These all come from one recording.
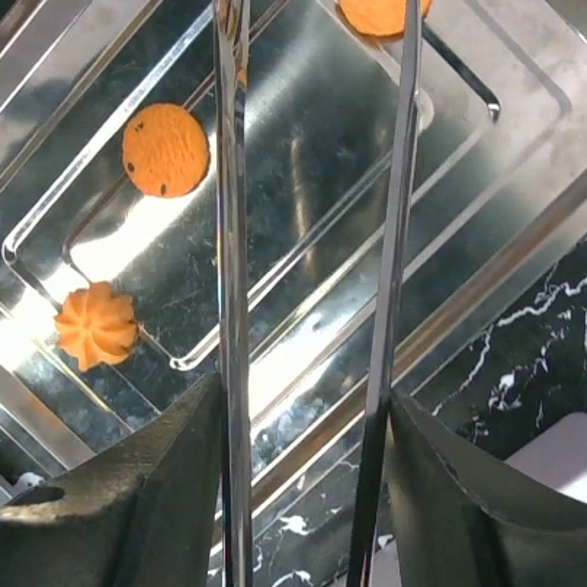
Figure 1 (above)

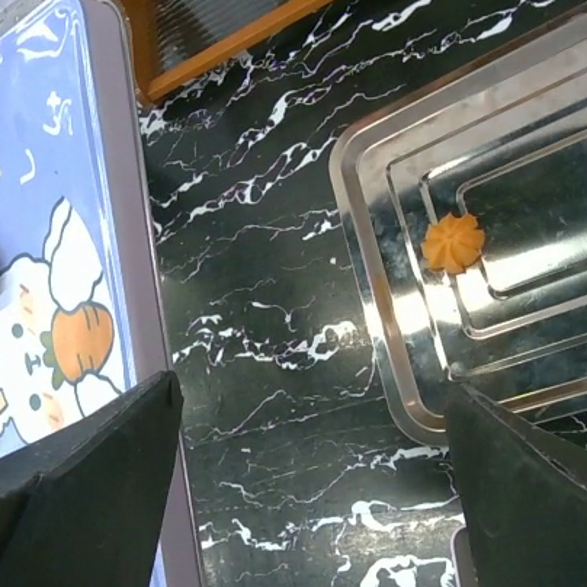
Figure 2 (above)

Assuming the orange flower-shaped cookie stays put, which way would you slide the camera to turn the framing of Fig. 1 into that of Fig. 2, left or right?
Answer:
left
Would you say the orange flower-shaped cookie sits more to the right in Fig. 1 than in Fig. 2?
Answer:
no
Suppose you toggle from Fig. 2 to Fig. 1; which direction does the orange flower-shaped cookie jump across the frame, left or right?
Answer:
left
